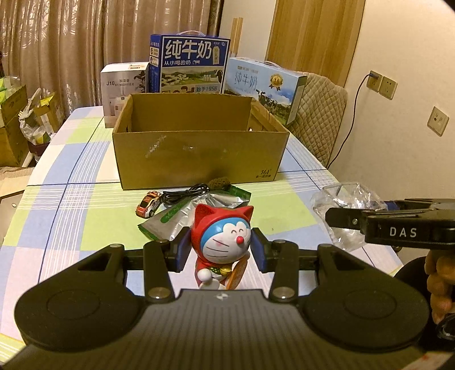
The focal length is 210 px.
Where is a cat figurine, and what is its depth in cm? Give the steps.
Location: (220, 231)
Edges: (192, 246), (248, 248)
Size in pixels = sqrt((248 - 192)**2 + (248 - 246)**2) = 56 px
Real size ~ 3.8 cm
Depth = focal length * real size / size in pixels = 210 * 3.8 / 56 = 14.2 cm
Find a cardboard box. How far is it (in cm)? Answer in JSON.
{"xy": [171, 139], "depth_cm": 35.0}
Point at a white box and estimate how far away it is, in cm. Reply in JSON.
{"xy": [122, 80], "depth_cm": 49.4}
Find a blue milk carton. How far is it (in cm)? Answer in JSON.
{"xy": [185, 63], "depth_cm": 53.0}
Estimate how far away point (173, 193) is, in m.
0.390
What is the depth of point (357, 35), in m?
0.730
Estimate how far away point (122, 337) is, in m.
0.038
